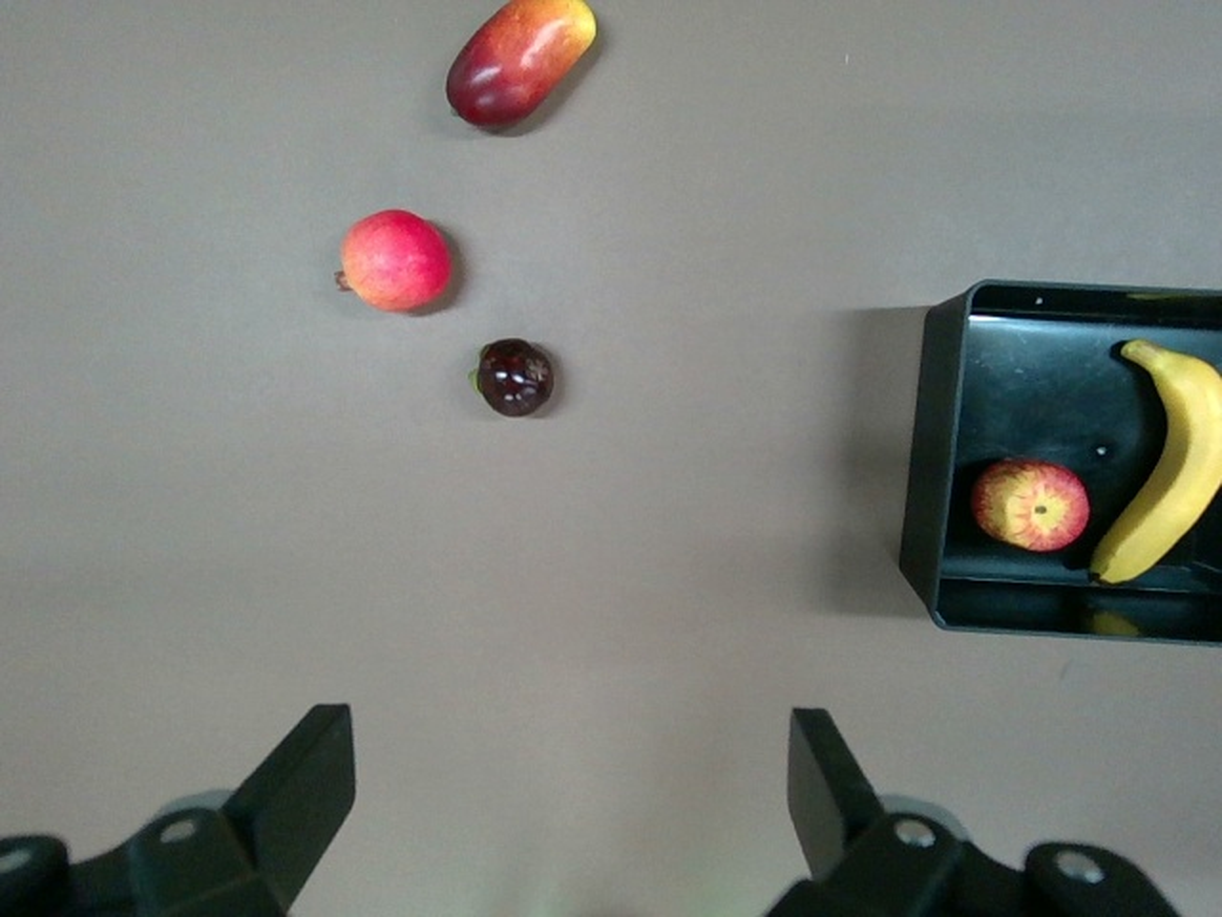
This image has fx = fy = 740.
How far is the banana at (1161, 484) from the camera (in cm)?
56.2
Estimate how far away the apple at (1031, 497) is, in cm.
55.1
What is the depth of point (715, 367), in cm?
60.2
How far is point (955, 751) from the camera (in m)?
0.638
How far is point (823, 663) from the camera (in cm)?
63.3
